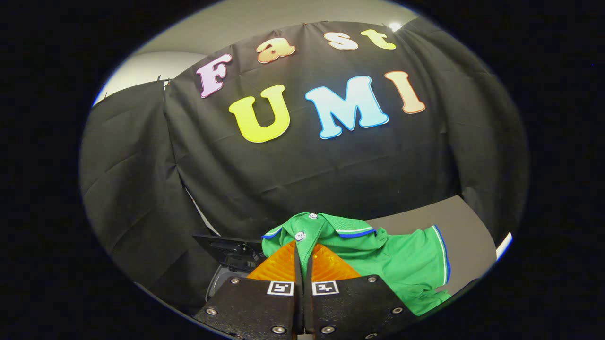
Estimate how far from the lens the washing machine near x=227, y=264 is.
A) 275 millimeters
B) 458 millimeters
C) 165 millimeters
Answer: B
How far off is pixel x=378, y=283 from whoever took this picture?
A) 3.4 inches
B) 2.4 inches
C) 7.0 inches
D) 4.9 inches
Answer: B
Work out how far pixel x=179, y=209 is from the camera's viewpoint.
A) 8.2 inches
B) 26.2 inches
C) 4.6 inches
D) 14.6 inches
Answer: B
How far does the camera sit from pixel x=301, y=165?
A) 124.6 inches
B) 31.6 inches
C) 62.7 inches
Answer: B
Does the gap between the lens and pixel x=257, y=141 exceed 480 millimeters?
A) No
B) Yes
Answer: B
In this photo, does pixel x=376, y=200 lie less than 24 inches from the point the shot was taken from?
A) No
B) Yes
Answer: A
